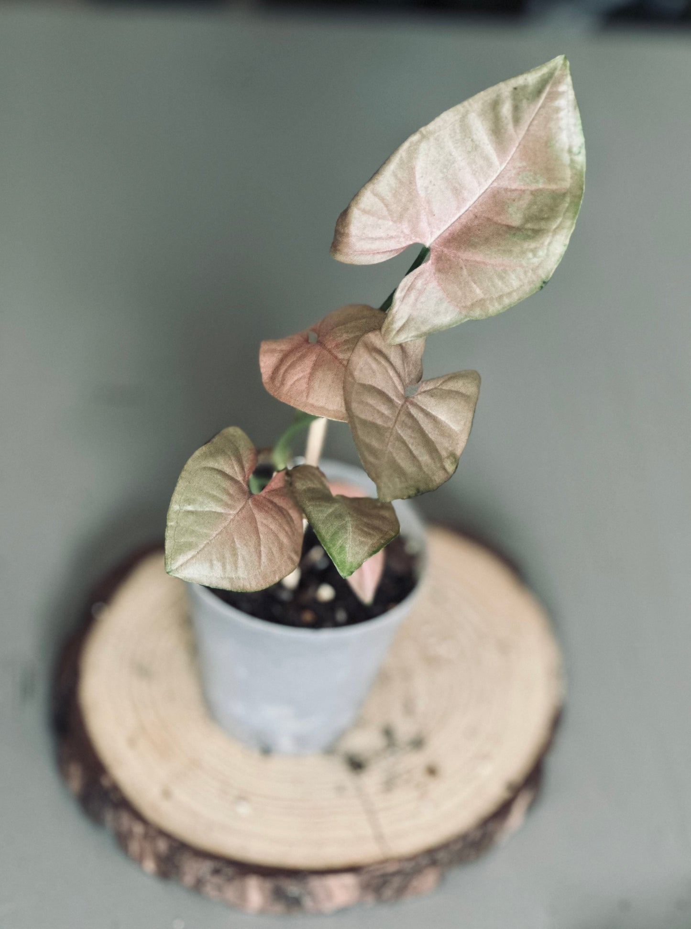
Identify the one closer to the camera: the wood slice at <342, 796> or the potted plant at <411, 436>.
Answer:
the potted plant
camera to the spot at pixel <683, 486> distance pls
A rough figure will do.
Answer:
about 0.59 m
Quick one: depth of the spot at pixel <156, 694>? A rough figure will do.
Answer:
about 0.47 m
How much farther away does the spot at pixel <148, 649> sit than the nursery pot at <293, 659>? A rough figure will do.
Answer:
about 0.07 m
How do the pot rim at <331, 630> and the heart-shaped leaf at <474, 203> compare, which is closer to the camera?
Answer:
the heart-shaped leaf
